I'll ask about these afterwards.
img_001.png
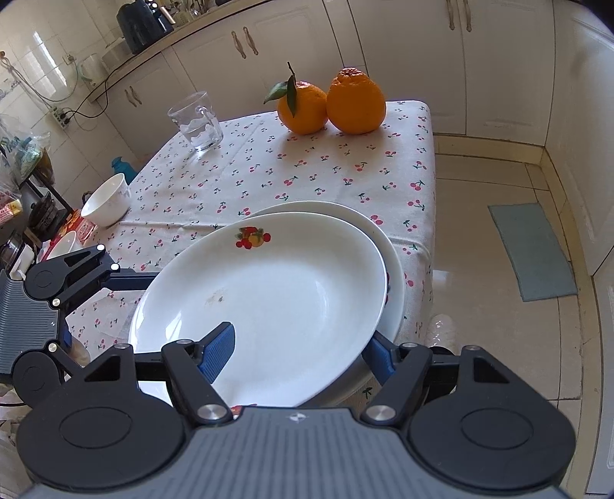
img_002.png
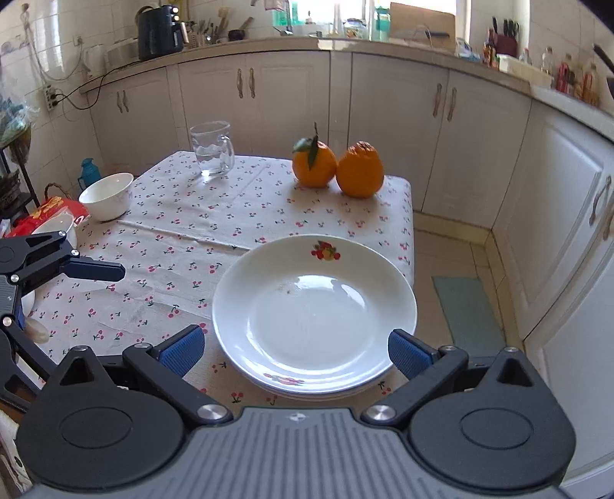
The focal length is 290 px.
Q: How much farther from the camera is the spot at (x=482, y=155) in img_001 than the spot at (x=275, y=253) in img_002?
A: 66.8 cm
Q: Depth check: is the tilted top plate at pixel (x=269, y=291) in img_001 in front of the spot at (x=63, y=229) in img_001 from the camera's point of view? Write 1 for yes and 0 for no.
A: 1
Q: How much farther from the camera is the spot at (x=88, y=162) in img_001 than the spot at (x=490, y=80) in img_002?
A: 70.1 cm
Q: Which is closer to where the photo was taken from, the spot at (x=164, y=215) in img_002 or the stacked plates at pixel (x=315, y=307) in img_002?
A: The stacked plates at pixel (x=315, y=307) in img_002
